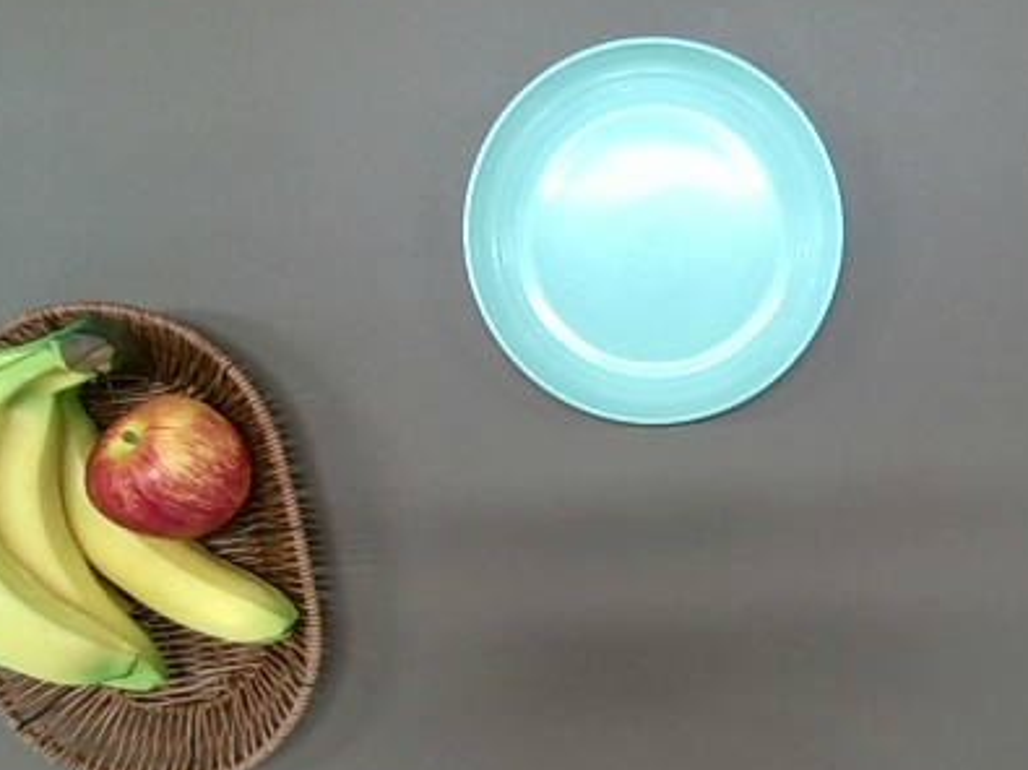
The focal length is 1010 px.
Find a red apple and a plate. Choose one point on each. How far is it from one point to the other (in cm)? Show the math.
Red apple: pixel (170, 464), depth: about 50.0 cm
Plate: pixel (651, 209), depth: about 54.0 cm
Gap across the image: about 27.5 cm
Depth gap = 54.0 - 50.0 = 4.0 cm
Total distance = sqrt(gap across the image^2 + depth gap^2) = sqrt(27.5^2 + 4.0^2) = 27.8 cm
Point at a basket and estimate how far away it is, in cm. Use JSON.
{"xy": [227, 703], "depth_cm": 57.9}
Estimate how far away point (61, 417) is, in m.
0.516
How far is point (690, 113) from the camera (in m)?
0.532
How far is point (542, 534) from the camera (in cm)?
57.1
